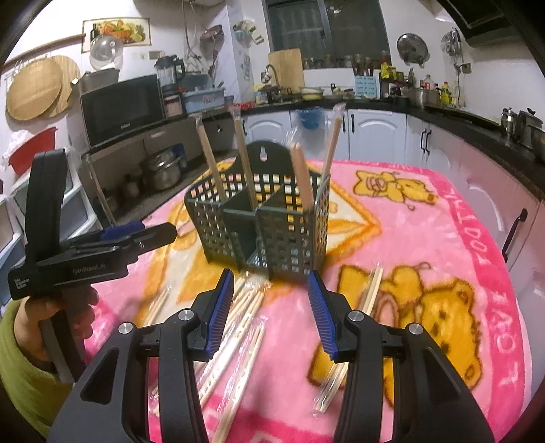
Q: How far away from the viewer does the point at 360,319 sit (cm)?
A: 7.4 centimetres
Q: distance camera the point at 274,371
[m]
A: 0.167 metres
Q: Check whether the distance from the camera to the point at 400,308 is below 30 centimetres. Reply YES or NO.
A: YES
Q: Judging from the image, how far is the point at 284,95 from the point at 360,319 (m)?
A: 2.038 metres
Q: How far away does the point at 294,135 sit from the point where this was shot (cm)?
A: 142.2 centimetres
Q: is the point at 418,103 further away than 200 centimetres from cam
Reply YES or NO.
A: NO
